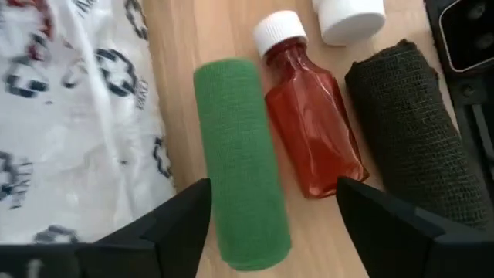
The white bottle at <352, 18> would fall on which page of a book spread, right or left, if the image is printed mirrored?
left
Does a band rising from the image's bottom edge touch the red bottle at <304, 101> before it touches the white bottle at <352, 18>?
yes
